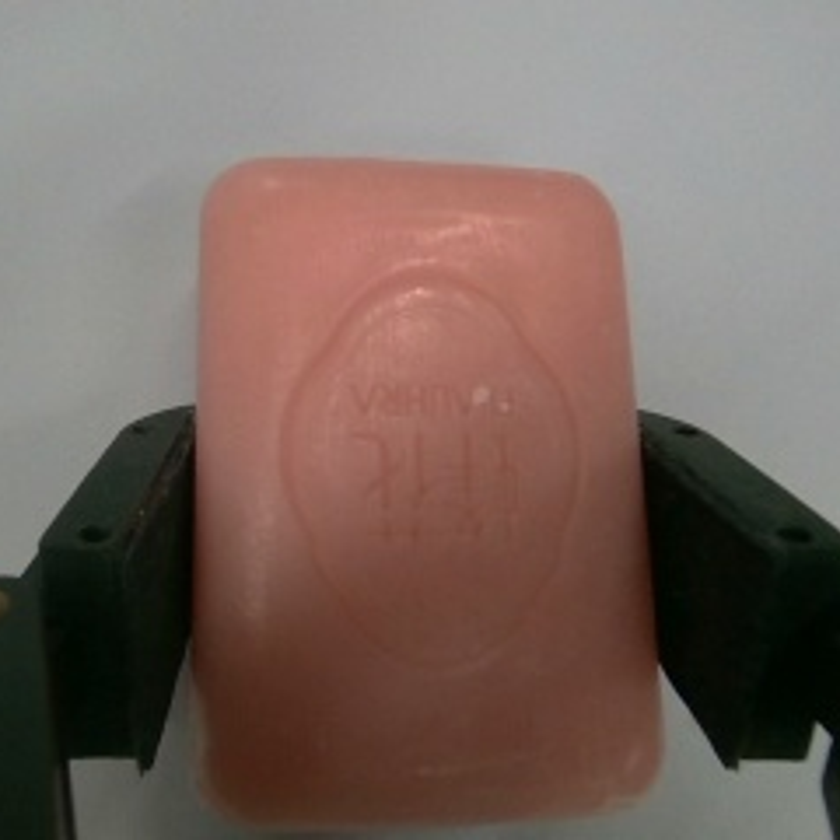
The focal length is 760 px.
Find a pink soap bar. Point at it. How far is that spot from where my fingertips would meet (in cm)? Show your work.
Where the fingertips would meet: pixel (390, 470), depth ≈ 11.4 cm
Pink soap bar: pixel (425, 624), depth ≈ 7.9 cm
Forward = object depth - fingertip depth = 7.9 - 11.4 = -3.5 cm
Right of the fingertips ≈ 0.1 cm
Down from the fingertips ≈ 1.4 cm
Total distance = √(forward² + right² + down²) = √((-3.5)² + 0.1² + 1.4²) = 3.8 cm
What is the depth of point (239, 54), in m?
0.121
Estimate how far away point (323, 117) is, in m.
0.121
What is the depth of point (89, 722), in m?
0.070
